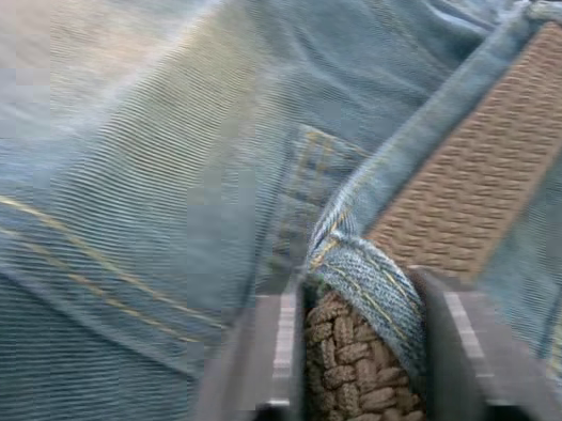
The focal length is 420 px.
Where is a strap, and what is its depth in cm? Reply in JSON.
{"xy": [448, 219], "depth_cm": 10.7}
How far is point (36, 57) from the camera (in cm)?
11.4
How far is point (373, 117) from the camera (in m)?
0.147
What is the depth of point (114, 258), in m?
0.089
